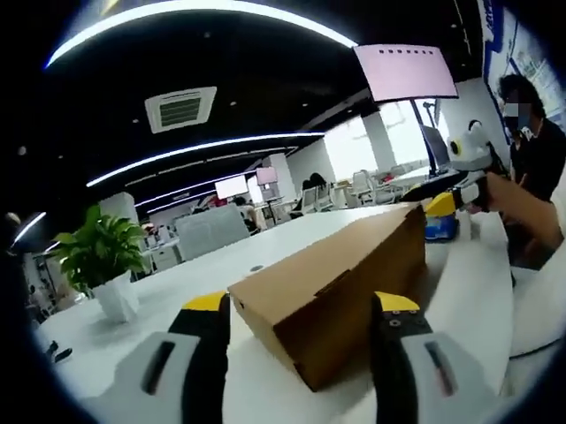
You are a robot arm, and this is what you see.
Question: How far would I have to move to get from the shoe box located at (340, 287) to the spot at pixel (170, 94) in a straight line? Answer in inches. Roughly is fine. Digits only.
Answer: 97

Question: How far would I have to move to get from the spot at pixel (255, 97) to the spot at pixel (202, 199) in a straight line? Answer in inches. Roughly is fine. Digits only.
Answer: 159

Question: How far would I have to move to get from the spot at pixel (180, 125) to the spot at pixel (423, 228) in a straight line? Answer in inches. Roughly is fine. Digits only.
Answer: 124

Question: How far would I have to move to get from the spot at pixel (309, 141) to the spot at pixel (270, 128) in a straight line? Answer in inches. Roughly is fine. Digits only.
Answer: 78

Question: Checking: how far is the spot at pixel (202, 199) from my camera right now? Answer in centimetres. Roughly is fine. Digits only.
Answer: 559

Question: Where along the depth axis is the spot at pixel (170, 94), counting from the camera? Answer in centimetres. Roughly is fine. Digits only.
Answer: 144

